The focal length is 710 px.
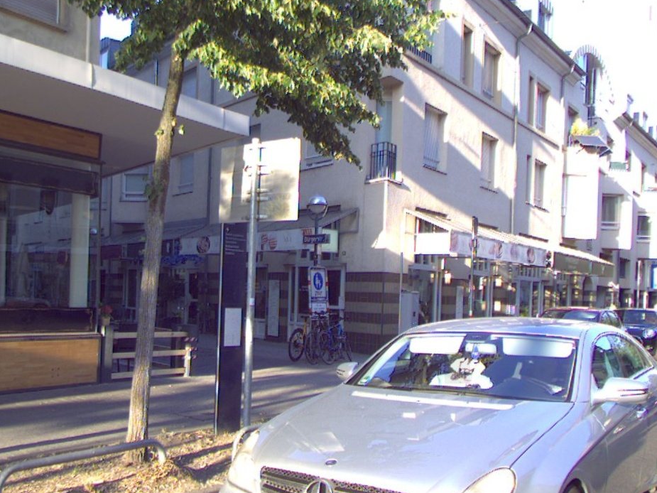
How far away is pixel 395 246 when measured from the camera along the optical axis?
18.1 meters

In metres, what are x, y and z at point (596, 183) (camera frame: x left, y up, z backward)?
(-10.55, 2.35, -30.57)

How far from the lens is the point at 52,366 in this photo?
9.37 metres

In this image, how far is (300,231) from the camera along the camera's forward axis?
18.2 metres

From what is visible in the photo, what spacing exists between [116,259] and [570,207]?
61.8 feet

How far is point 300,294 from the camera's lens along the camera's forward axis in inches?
808

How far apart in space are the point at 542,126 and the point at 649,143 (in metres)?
18.7

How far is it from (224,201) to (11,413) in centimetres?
340

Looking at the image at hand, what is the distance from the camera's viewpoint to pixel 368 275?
59.4 feet

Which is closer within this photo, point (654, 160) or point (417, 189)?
point (417, 189)

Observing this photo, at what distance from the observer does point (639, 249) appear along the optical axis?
41345 mm

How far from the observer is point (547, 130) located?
27805 millimetres

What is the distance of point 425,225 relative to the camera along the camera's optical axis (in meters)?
20.1

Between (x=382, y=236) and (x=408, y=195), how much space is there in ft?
4.80

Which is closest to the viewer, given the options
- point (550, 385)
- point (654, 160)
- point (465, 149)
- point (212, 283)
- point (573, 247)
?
point (550, 385)

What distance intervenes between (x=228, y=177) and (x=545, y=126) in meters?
23.6

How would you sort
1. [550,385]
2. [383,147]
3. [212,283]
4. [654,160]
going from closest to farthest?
[550,385] → [383,147] → [212,283] → [654,160]

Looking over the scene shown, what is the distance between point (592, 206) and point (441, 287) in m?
12.3

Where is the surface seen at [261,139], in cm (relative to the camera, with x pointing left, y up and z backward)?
(68, 101, -700)

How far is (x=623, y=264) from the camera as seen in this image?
38.1m

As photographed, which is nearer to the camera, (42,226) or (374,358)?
(374,358)

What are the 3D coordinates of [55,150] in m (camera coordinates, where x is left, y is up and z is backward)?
(3.79, 1.30, -9.45)

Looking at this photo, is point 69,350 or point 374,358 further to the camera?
point 69,350
